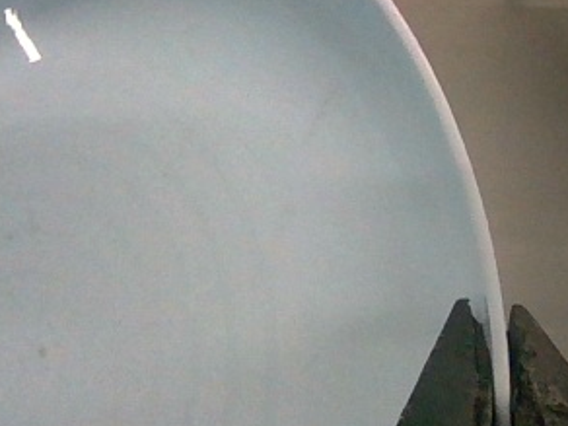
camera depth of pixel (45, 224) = 14.7 centimetres
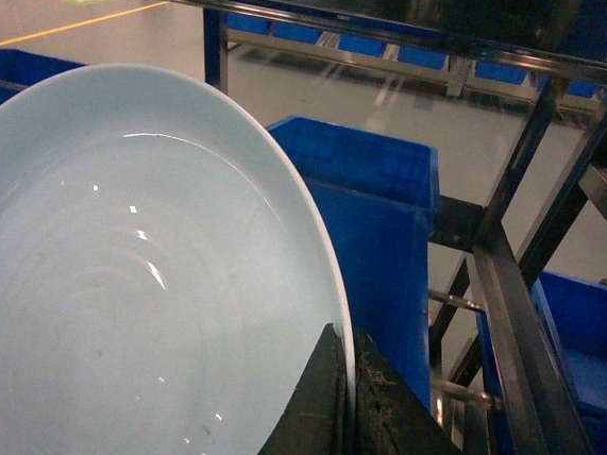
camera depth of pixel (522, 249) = 91.5 centimetres
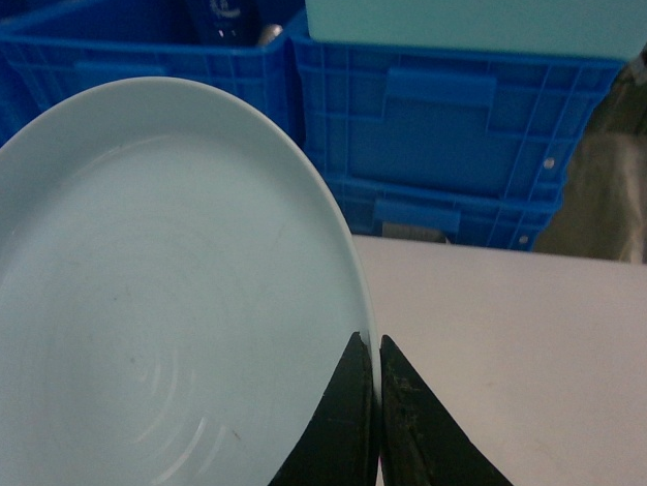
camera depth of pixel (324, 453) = 6.3 centimetres
